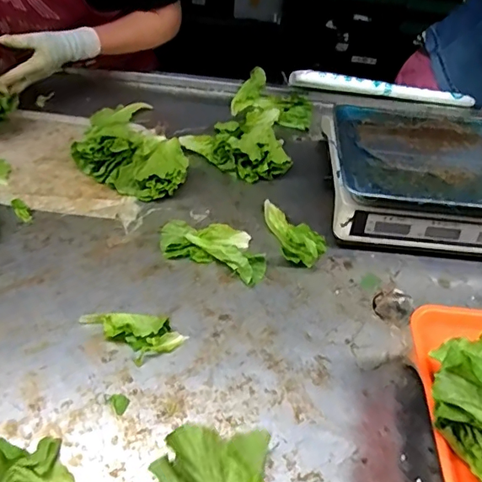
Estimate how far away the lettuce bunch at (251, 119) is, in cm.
93.0
